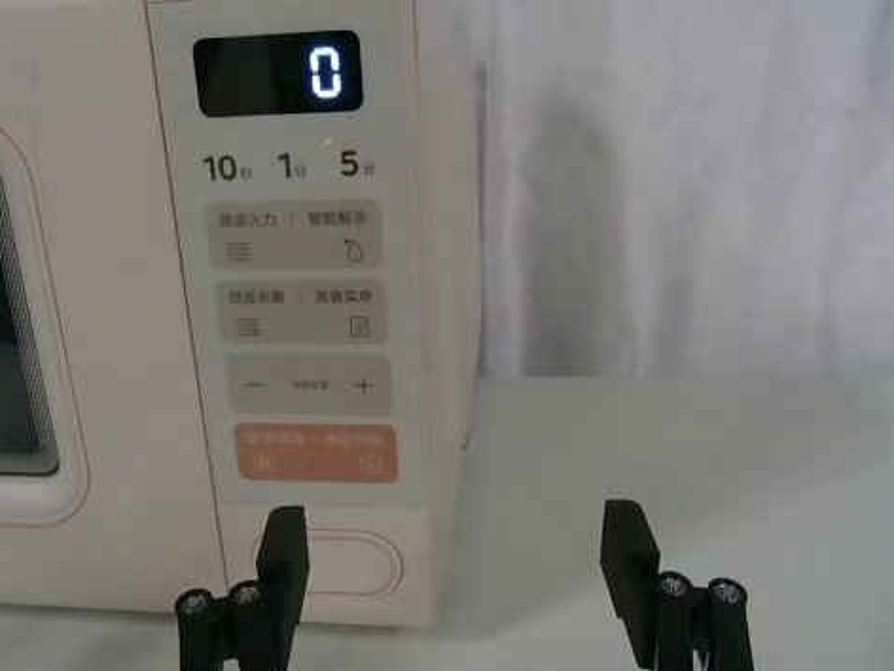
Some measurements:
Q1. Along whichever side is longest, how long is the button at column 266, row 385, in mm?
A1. close to 57mm

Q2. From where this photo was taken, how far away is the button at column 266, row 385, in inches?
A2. 10.1in or so.

